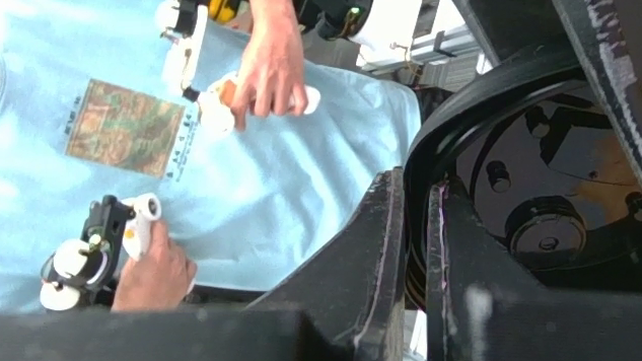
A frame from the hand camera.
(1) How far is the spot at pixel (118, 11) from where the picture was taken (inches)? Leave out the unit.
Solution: 36.1
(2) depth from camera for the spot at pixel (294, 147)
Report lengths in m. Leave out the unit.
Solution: 0.977
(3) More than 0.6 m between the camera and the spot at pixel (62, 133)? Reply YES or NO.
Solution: YES
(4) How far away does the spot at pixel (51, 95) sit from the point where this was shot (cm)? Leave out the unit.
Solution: 88.0
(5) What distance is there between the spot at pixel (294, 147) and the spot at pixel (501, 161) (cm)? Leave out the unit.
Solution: 83.5
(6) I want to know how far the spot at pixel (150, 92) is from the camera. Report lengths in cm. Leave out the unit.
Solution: 92.4
